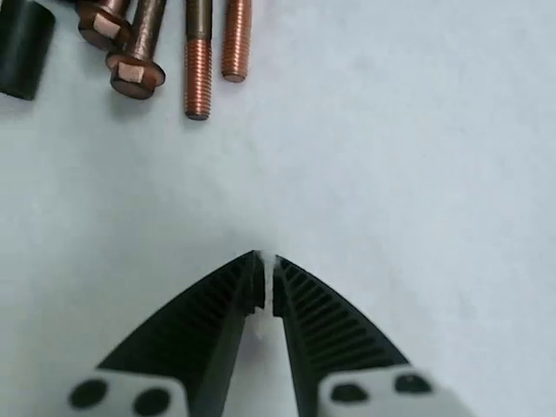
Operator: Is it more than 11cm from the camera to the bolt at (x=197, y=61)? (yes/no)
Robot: Yes
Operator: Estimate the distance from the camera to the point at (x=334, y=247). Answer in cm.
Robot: The point at (x=334, y=247) sits about 14cm away.
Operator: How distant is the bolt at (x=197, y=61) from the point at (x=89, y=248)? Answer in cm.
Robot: Estimated: 8cm.
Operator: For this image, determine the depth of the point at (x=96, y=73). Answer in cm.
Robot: It's roughly 15cm from the lens.
